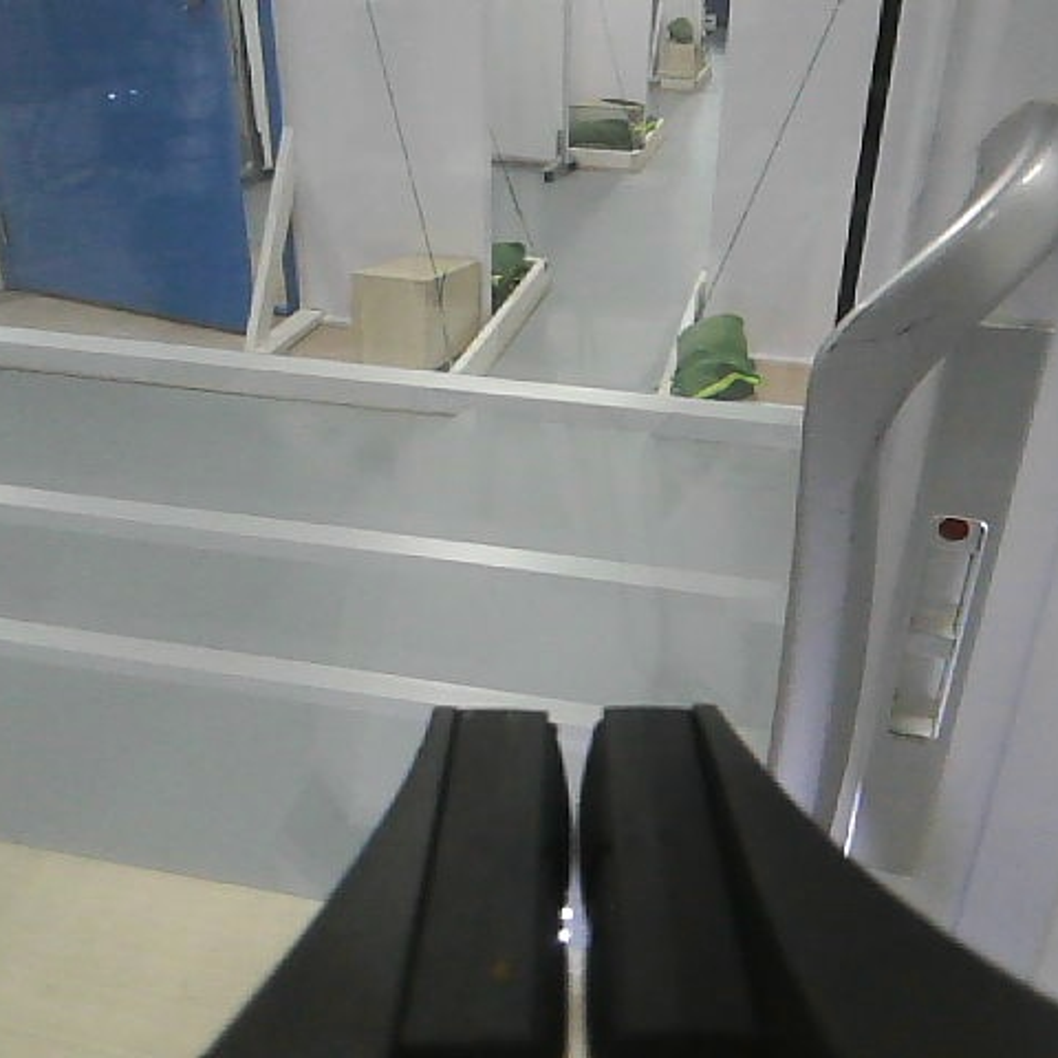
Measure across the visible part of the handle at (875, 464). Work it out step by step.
Real size ≈ 18.2 cm
Edges: (776, 709), (1023, 106)
Size in pixels = √((1023 − 776)² + (709 − 106)²) = 652 px
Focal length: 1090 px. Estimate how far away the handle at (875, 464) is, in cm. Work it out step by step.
Distance = focal length × real size / size in pixels = 1090 × 18.2 / 652 = 30.4 cm
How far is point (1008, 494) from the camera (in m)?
0.324
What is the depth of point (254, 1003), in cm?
7.7
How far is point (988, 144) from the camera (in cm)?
28.4
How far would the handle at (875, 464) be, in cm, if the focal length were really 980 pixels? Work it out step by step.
Distance = focal length × real size / size in pixels = 980 × 18.2 / 652 = 27.4 cm
